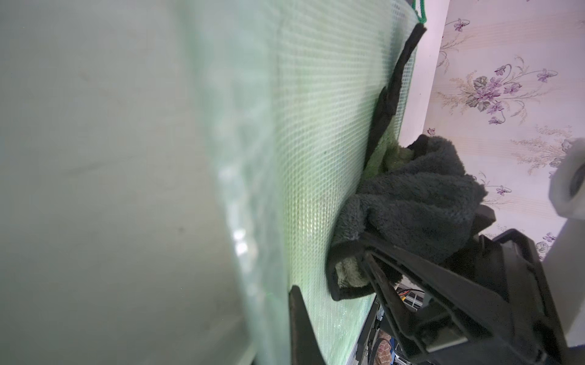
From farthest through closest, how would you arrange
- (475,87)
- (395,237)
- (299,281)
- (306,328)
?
(475,87) → (395,237) → (299,281) → (306,328)

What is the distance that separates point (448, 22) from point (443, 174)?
0.52 m

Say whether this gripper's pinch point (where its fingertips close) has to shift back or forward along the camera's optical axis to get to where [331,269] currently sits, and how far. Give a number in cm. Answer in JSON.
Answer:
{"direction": "forward", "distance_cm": 4.9}

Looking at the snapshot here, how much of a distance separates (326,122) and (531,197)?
0.68 metres

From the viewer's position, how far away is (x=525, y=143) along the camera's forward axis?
453 millimetres

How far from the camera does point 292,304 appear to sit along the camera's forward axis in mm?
79

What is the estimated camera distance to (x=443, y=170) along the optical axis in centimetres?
14.8

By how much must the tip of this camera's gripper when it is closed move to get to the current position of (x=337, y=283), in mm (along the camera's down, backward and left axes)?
(24, -61, -36)

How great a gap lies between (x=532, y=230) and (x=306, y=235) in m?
0.71

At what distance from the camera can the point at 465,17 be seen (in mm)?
443

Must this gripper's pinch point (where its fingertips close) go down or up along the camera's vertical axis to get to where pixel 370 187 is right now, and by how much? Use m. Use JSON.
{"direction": "up", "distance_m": 0.045}

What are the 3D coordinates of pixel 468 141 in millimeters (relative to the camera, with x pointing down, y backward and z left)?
(-90, -509, -446)

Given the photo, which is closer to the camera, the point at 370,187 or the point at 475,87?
the point at 370,187

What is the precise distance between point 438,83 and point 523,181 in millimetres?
289

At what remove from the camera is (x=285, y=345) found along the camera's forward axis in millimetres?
86

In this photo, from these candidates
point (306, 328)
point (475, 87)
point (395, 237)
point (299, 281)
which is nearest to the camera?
point (306, 328)

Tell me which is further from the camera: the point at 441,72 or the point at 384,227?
the point at 441,72

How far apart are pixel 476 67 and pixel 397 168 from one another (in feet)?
1.65

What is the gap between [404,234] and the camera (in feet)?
0.44

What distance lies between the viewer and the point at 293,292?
0.09 metres

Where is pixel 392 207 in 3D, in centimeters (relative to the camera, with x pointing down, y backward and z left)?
(1.7, -13.6, -6.8)

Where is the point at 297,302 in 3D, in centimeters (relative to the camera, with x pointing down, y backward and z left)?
(4.5, -8.0, -0.3)

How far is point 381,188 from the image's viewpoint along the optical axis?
152 millimetres

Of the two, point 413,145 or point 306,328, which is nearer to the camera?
point 306,328

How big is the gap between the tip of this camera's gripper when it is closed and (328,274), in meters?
0.06

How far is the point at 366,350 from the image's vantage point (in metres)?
0.37
